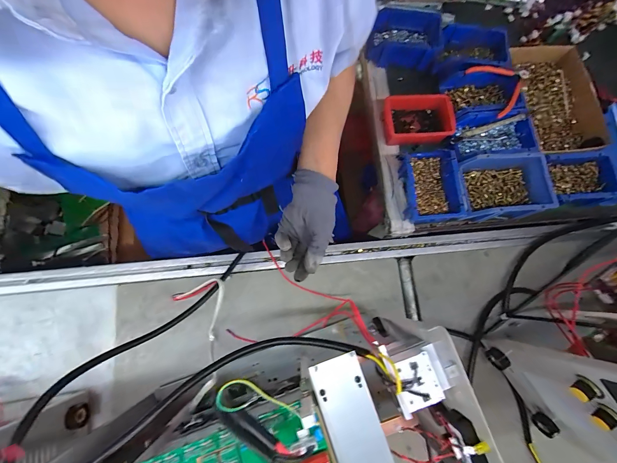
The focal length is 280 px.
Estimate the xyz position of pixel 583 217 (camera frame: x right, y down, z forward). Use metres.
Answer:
(0.645, -0.033, 0.667)

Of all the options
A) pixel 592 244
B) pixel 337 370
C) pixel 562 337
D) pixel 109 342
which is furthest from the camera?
pixel 592 244

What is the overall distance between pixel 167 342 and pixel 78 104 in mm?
504

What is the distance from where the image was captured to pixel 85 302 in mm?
580

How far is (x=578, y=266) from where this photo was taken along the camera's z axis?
2.011ft

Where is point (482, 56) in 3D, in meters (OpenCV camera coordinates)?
(0.418, -0.419, 0.682)

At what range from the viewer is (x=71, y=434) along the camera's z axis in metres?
0.496

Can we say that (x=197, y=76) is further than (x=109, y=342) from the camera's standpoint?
No

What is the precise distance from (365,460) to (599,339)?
425 millimetres

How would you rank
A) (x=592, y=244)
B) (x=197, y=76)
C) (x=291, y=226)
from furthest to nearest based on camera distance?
1. (x=592, y=244)
2. (x=291, y=226)
3. (x=197, y=76)

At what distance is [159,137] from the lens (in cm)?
21.8

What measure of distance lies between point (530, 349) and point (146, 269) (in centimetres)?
72.8

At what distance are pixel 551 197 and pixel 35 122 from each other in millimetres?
758

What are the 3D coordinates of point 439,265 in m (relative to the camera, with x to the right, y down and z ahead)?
(0.286, 0.075, 0.623)

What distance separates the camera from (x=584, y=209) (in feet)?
2.165

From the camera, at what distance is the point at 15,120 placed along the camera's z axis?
7.30 inches

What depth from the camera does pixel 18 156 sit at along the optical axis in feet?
0.694

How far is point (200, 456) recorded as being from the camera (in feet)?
1.036

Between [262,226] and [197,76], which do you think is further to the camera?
[262,226]

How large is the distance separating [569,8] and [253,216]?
3.389 feet

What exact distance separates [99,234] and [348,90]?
98.8 centimetres

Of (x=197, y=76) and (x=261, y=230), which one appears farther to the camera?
(x=261, y=230)

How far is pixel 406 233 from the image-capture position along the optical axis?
0.618 meters
